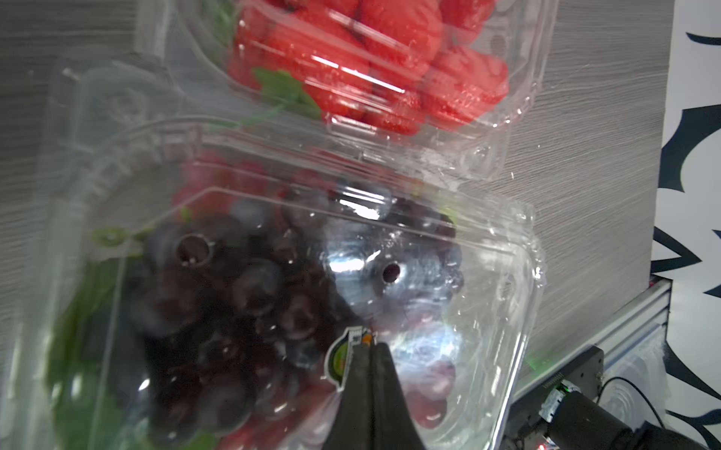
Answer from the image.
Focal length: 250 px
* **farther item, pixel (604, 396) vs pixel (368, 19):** Pixel (604, 396).
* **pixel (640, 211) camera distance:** 35.2 cm.
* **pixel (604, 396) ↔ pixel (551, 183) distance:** 33.0 cm.
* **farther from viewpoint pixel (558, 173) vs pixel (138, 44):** Pixel (558, 173).
